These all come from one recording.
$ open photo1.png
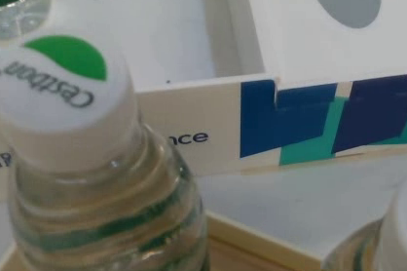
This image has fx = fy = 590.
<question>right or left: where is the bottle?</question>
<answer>left</answer>
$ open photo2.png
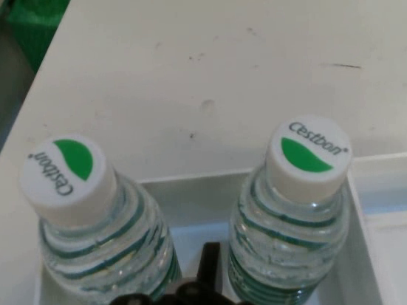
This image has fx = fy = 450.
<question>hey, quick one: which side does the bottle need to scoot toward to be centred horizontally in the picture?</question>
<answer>left</answer>
